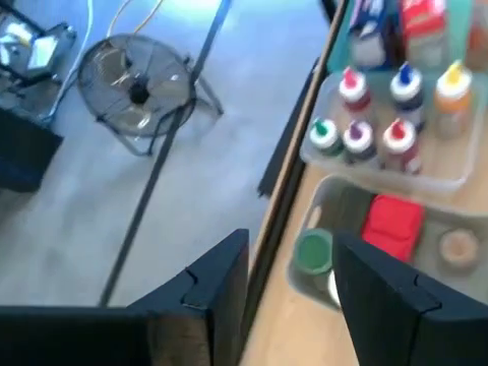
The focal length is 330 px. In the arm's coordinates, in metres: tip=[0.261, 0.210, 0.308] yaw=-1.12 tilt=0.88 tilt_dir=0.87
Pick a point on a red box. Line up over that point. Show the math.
Red box: at (394, 217)
Spot straight below the gripper: (396, 308)
Offset right in the image ~ 0.021 m
Offset up in the image ~ 0.079 m
Image right, in the arm's axes = (cos(yaw), sin(yaw)) = (cos(-1.12), sin(-1.12)) = (0.436, -0.900)
Image up, in the arm's axes = (-sin(yaw), cos(yaw)) = (0.900, 0.436)
Move = offset right * image right + offset up * image up = 0.021 * (0.436, -0.900) + 0.079 * (0.900, 0.436) = (0.080, 0.016) m
New position = tip + move = (0.261, 0.210) + (0.080, 0.016) = (0.341, 0.226) m
Length of the move = sqrt(0.080**2 + 0.016**2) = 0.082 m
Lined up already (within 0.02 m)? 0.082 >= 0.02, so no
